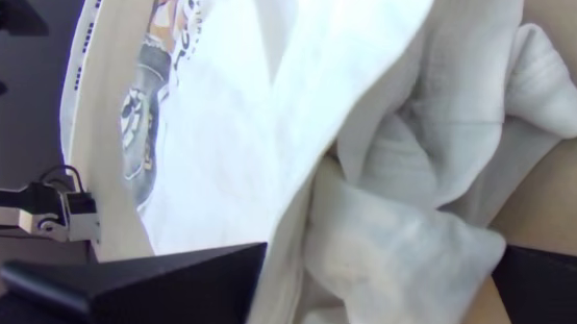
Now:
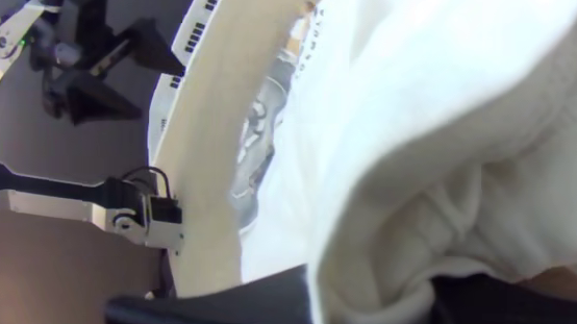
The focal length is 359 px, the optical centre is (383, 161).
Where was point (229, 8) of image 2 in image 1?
[111, 4]
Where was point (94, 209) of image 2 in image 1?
[21, 215]
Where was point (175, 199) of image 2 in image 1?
[88, 192]
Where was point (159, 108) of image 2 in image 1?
[67, 113]
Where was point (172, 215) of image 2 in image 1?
[87, 206]
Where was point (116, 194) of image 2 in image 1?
[40, 198]
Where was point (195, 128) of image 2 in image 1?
[94, 122]
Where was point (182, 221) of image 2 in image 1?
[96, 210]
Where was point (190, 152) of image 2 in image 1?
[92, 145]
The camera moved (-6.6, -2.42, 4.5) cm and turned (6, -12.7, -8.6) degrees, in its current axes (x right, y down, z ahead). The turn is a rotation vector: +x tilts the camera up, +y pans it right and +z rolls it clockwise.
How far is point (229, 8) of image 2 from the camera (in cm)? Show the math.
In image 1: (111, 4)
Lens distortion: too large to triangulate
Estimated depth ≈ 55.1 cm
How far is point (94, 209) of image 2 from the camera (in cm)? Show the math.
In image 1: (21, 215)
Lens distortion: too large to triangulate
Estimated depth ≈ 40.7 cm
